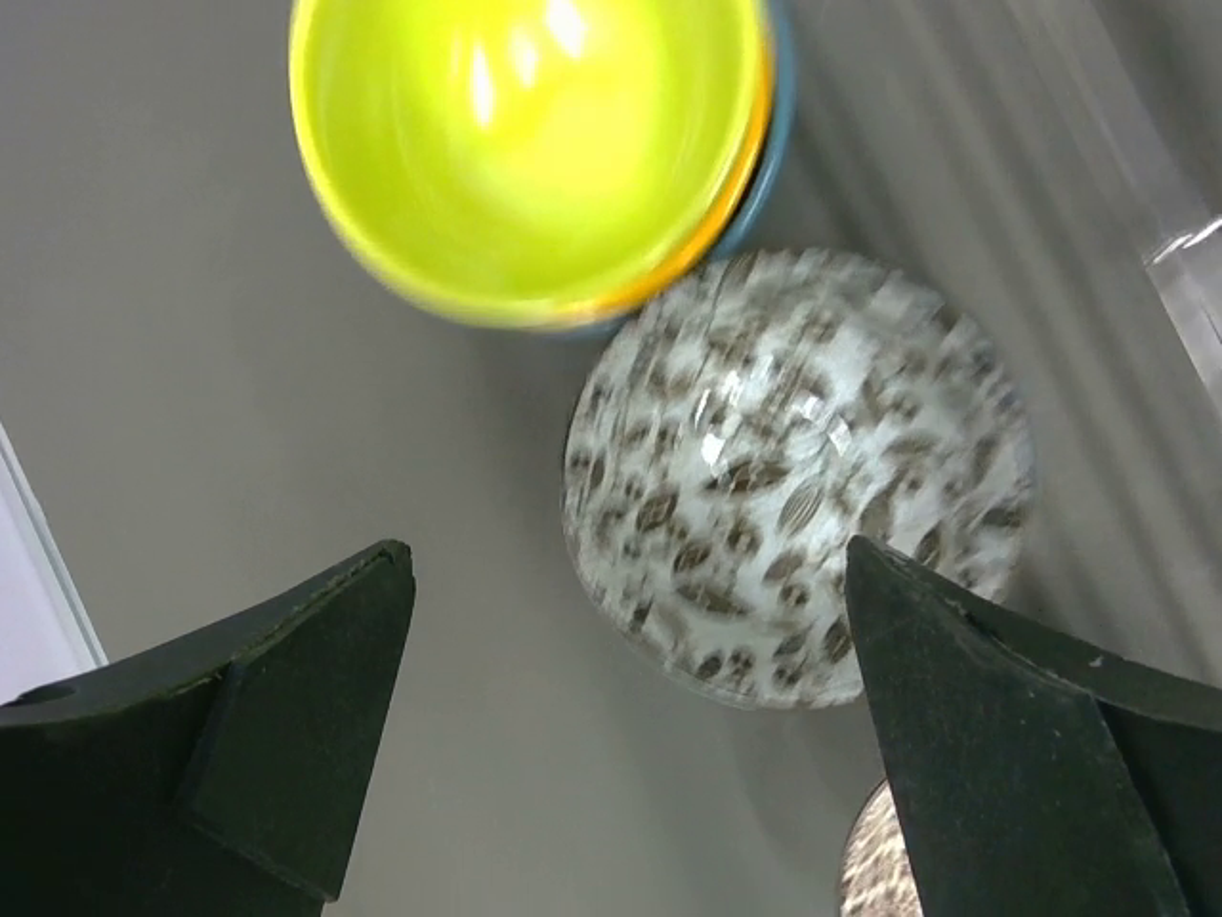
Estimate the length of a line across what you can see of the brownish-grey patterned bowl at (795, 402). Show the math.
Real size ≈ 12.1 cm
Edges: (600, 607), (985, 336)
Size in the image = √((985 − 600)² + (607 − 336)²) = 471 px
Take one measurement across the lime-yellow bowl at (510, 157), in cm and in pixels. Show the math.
Real size ≈ 10.3 cm
Edges: (304, 163), (734, 163)
Size in the image = 734 − 304 = 430 px
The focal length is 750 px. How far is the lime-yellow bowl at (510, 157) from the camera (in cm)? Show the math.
Depth = focal length × real size ÷ size in the image = 750 × 10.3 ÷ 430 = 18.0 cm
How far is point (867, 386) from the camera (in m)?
0.22
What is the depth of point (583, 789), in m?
0.28
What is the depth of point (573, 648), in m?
0.27
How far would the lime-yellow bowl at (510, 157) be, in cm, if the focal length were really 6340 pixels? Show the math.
Depth = focal length × real size ÷ size in the image = 6340 × 10.3 ÷ 430 = 151.9 cm
